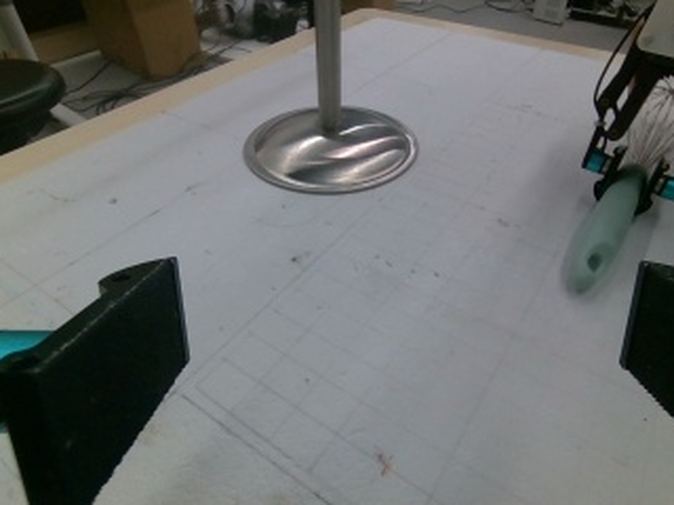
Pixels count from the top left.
The range from the camera to the handle at column 603, row 226 is 27.4 centimeters.
Given the surface at column 460, row 474 and the surface at column 466, row 390, the farther one from the lens is the surface at column 466, row 390.
Measured from the camera, the surface at column 571, row 394 is 21.6 centimeters away.
The surface at column 190, row 455 and the surface at column 78, row 133 differ in depth, and the closer of them is the surface at column 190, row 455.
